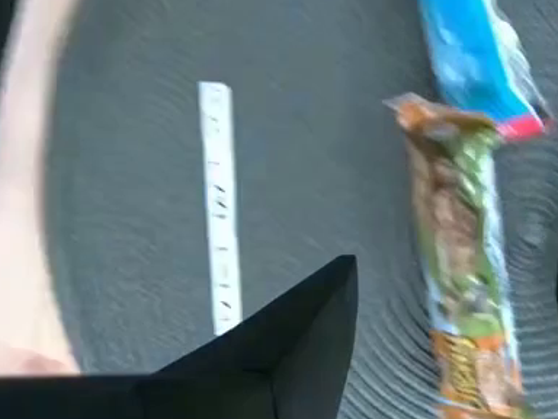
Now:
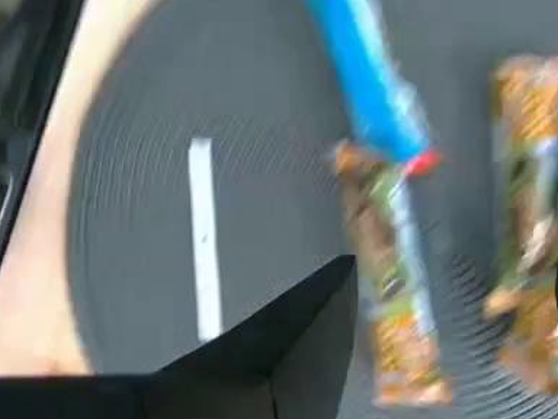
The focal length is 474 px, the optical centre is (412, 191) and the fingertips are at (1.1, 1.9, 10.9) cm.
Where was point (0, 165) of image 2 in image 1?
out of view
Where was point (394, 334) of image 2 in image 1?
[472, 356]
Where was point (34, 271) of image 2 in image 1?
[2, 243]
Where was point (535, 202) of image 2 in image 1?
out of view
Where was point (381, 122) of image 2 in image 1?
[469, 70]
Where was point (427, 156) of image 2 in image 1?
[529, 119]
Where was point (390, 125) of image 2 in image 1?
[480, 75]
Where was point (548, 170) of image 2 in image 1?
out of view
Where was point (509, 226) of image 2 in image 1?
out of view
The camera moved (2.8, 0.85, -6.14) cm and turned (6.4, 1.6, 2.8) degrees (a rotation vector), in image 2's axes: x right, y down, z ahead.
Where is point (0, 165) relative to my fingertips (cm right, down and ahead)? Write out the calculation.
Match in image 1: out of view, so can't triangulate
Estimated depth ≈ 22.0 cm
Right of the camera ≈ -19.4 cm
Down from the camera ≈ -1.2 cm
Offset = (right, down, depth) - fingertips = (-19.4, -1.2, 22.0) - (1.1, 1.9, 10.9) = (-20.5, -3.1, 11.1) cm
Would the fingertips close on that exact spot? no
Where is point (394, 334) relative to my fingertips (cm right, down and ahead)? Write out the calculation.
Match in image 1: (472, 356)
Lens distortion: small
Without the rotation = (472, 356) rotated by (-6.4, -1.6, -2.8) degrees = (471, 414)
Disparity in y = 414 - 334 = 80 px
Pixels from centre = 414 - 191 = 223 px
Depth = (focal length * move down - pixels from centre * move ahead) / disparity = (474 * 0.85 - 223 * (-6.14)) / 80 = (402.9 - (-1369.22)) / 80 = 1772.12 / 80 = 22.2 cm
Right of the camera = (x - centre x) * depth / focal length = (394 - 412) * 22.2 / 474 = -0.8 cm
Down from the camera = (y - centre y) * depth / focal length = (334 - 191) * 22.2 / 474 = 6.7 cm
Offset = (right, down, depth) - fingertips = (-0.8, 6.7, 22.2) - (1.1, 1.9, 10.9) = (-1.9, 4.8, 11.3) cm
Would the fingertips close on that exact spot? no
